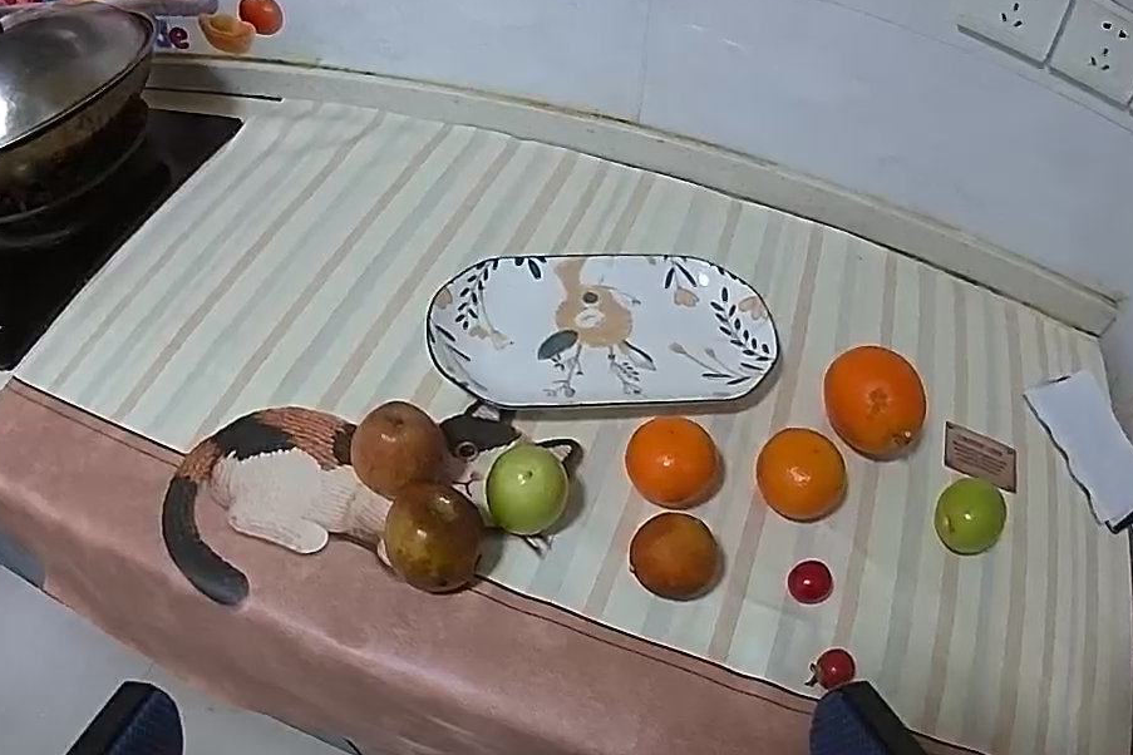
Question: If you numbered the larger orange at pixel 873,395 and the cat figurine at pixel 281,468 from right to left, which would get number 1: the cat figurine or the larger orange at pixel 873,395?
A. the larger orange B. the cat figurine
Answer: A.

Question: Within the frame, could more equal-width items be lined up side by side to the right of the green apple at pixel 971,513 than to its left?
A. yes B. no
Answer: B.

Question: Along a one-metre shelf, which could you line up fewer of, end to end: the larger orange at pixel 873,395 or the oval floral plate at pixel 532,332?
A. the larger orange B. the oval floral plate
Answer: B.

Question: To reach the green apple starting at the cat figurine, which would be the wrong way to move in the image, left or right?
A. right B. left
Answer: B.

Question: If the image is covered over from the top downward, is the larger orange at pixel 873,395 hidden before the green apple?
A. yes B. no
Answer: A.

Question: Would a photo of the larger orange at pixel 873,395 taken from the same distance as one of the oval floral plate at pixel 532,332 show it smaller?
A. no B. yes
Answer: B.

